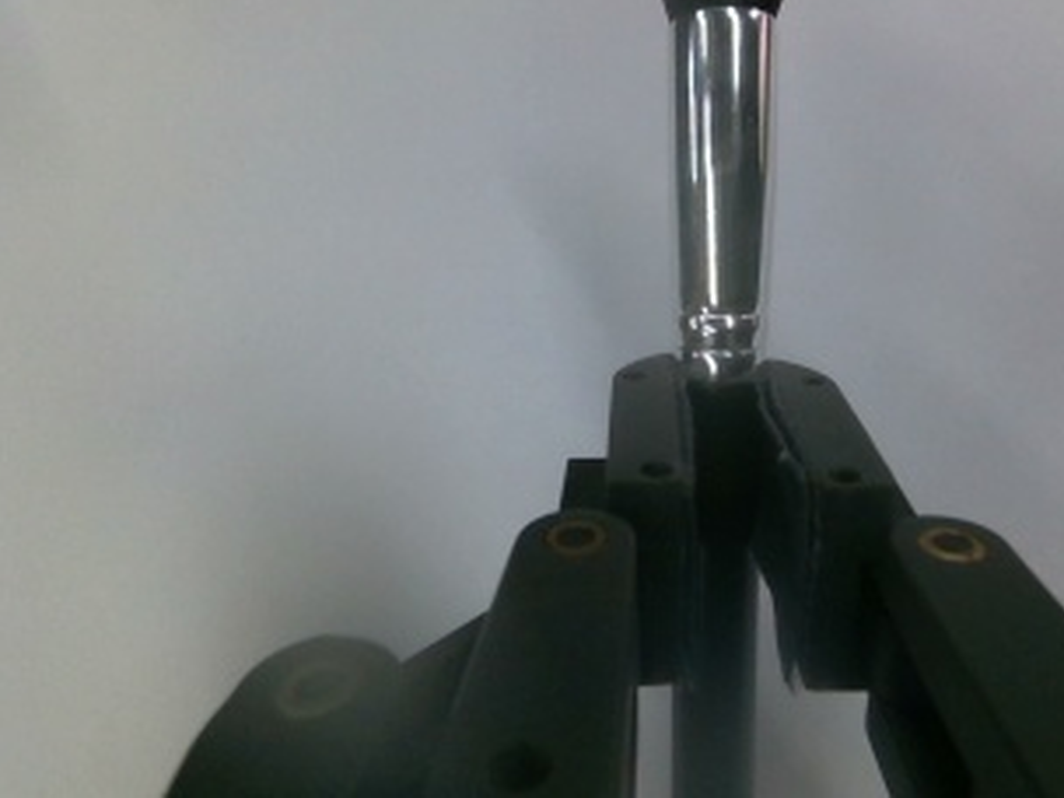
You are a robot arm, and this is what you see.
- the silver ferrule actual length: 0.038m
